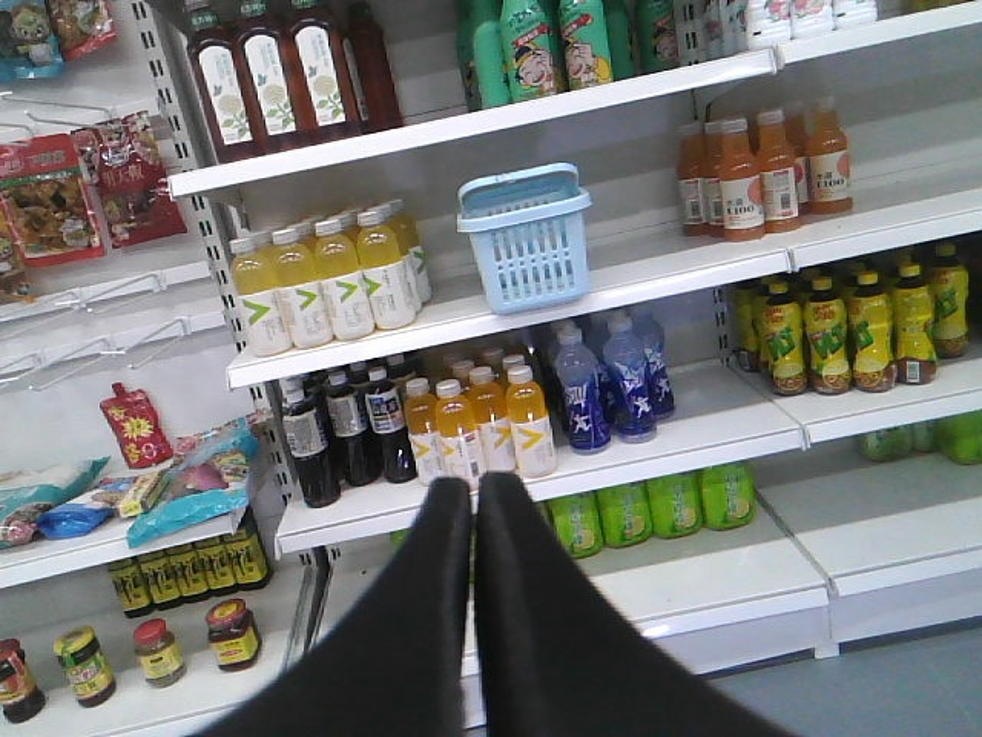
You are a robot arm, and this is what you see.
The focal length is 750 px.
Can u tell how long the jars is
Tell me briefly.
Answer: 0.12 meters or so.
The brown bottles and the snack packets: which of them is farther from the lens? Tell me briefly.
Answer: Probably the snack packets.
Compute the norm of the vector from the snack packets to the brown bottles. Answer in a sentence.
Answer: I get 0.54 meters.
